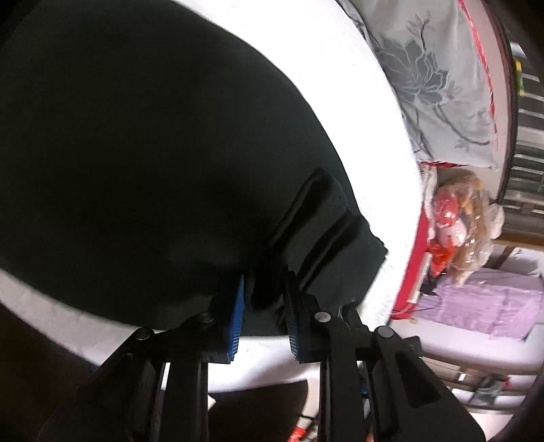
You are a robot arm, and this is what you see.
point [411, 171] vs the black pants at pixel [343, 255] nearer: the black pants at pixel [343, 255]
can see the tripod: no
